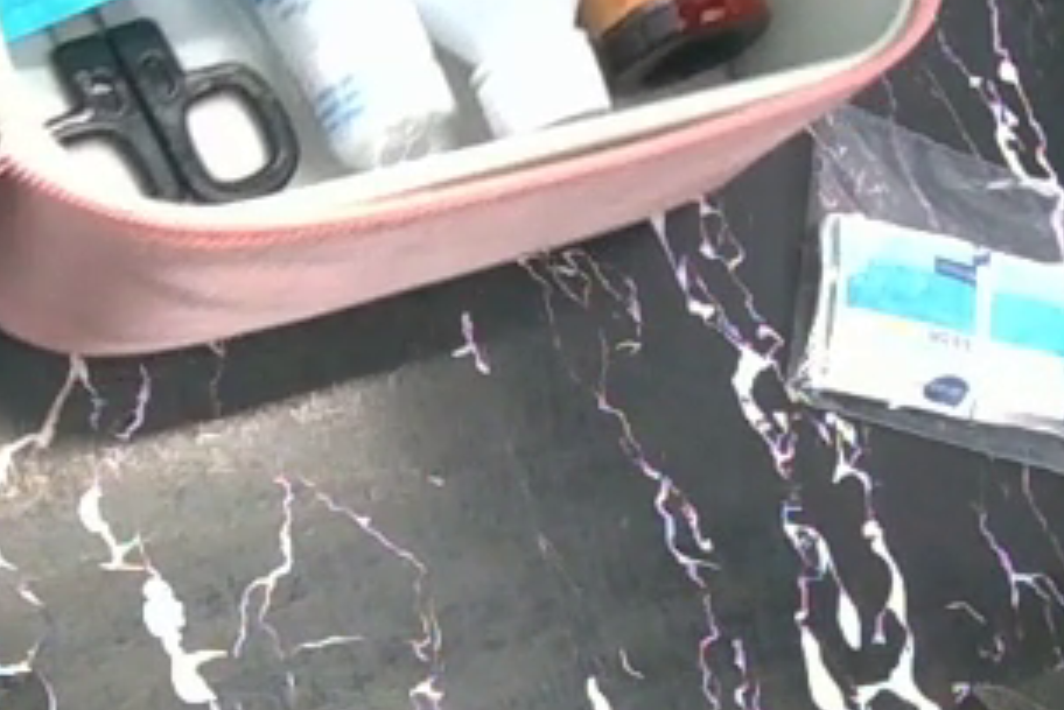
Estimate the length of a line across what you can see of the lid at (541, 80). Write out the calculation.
Actual size ≈ 2.9 cm
Endpoints: (476, 100), (600, 63)
Size in pixels = √((600 − 476)² + (100 − 63)²) = 129 px
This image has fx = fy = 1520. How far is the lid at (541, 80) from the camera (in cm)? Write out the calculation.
Distance = focal length × actual size / size in pixels = 1520 × 2.9 / 129 = 34.2 cm
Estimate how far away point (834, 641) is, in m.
0.406
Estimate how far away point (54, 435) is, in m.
0.326
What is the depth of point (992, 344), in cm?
43.6
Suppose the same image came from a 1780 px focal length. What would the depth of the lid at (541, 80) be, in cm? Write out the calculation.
Distance = focal length × actual size / size in pixels = 1780 × 2.9 / 129 = 40.0 cm
